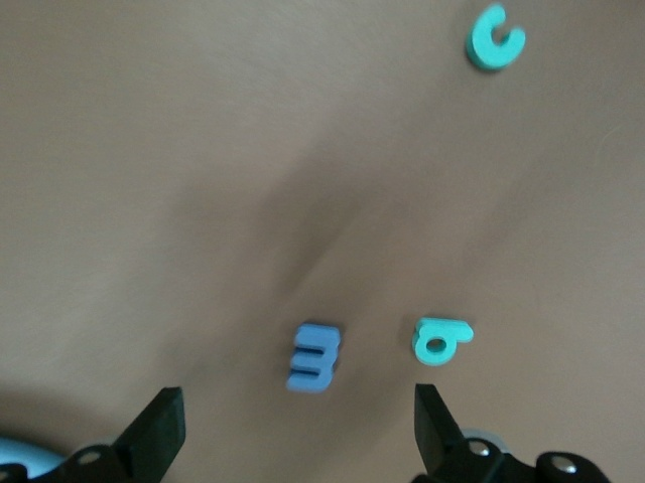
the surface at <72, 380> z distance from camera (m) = 0.207
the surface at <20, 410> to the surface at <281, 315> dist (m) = 0.149
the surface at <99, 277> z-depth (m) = 0.195
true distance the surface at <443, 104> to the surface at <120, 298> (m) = 0.189
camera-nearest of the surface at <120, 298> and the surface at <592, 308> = surface at <120, 298>
